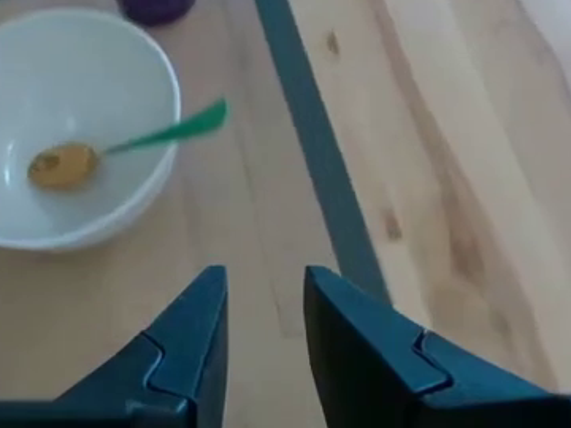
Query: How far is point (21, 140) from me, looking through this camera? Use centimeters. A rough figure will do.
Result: 32 cm
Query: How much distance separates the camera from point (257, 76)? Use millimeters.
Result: 369 mm
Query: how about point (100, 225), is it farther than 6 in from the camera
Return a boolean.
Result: true
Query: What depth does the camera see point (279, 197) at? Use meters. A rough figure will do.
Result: 0.34 m
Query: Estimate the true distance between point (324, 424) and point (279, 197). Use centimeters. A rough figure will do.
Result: 14 cm
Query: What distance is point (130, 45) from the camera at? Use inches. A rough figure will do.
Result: 12 in
